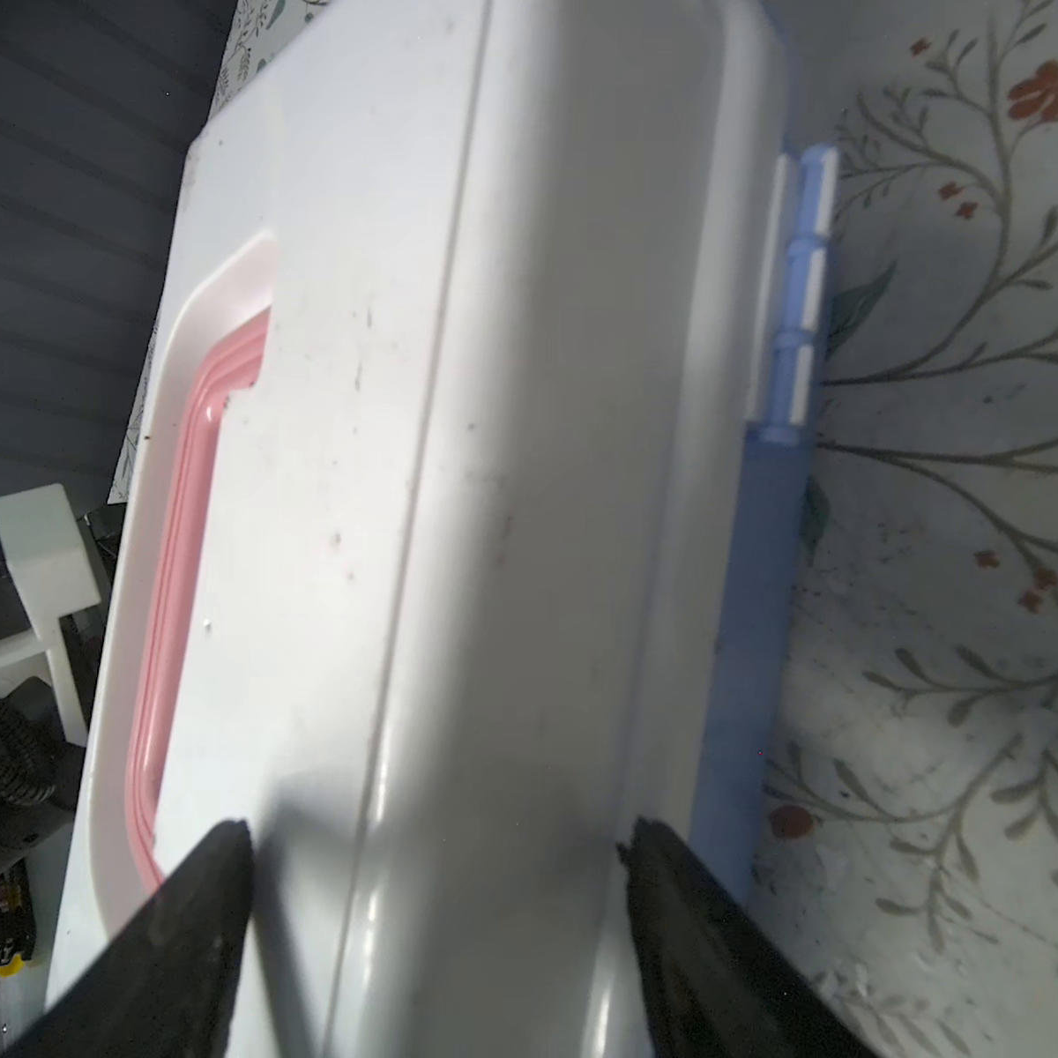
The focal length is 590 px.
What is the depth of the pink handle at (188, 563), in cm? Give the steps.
Real size: about 12.5 cm
Edges: (133, 854), (233, 331)
Size in pixels = sqrt((233 - 133)^2 + (854 - 331)^2) = 532 px
Distance from the camera = focal length * real size / size in pixels = 590 * 12.5 / 532 = 13.9 cm
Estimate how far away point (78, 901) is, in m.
0.163
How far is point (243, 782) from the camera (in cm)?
10.1
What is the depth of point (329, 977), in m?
0.075
